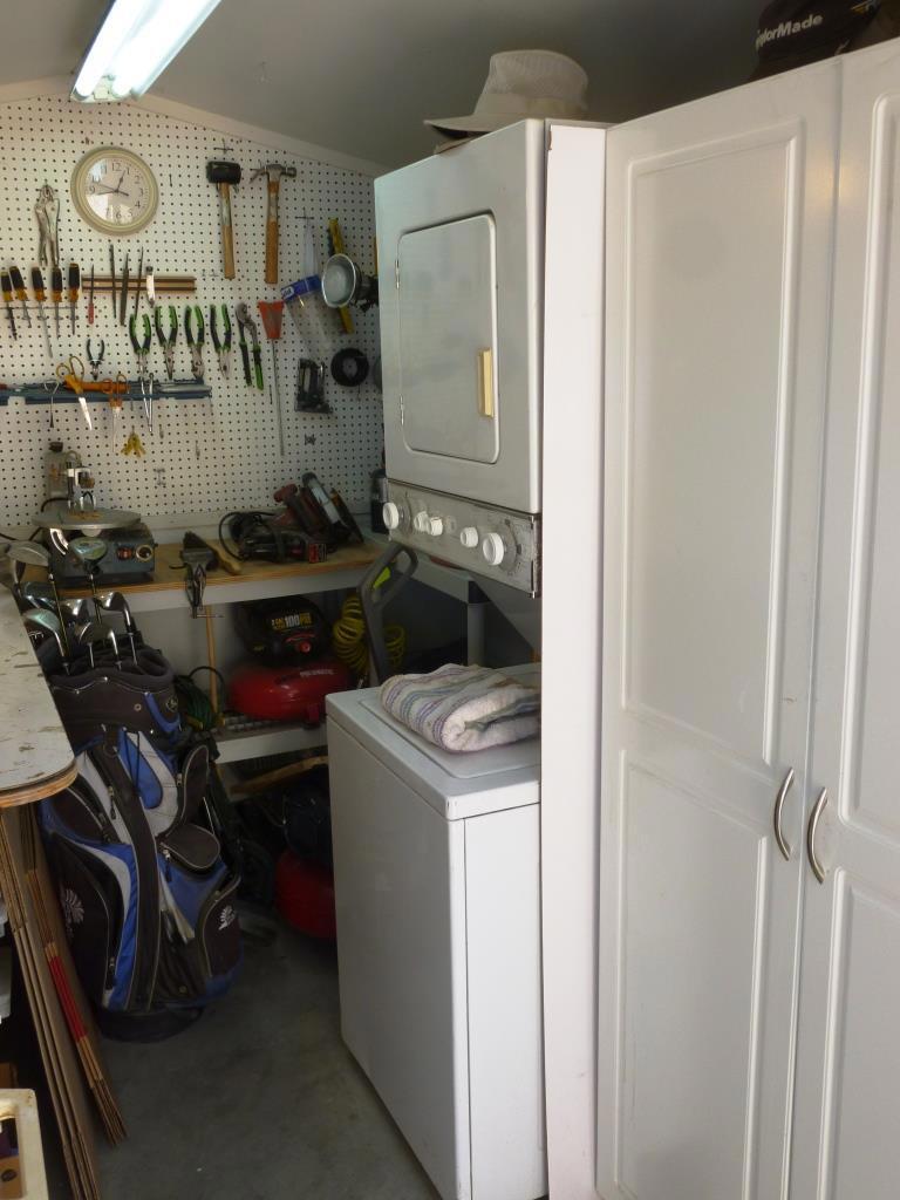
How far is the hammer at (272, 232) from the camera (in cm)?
297.6
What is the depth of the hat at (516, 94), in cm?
169.0
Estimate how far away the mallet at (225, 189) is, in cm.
292.2
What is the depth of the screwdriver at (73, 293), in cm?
280.6
